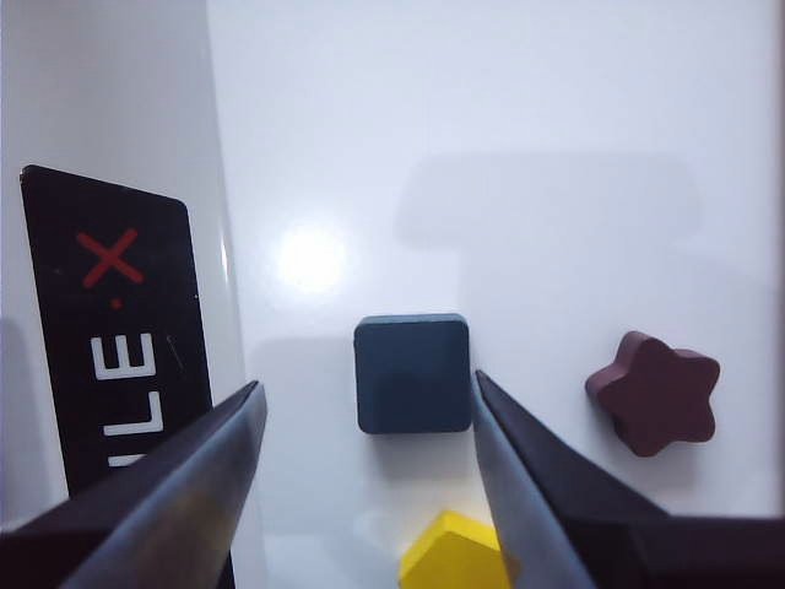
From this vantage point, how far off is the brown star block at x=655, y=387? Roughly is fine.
15 cm
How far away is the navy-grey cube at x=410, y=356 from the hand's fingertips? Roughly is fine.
2 cm
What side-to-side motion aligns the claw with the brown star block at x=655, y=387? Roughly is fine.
right: 8 cm
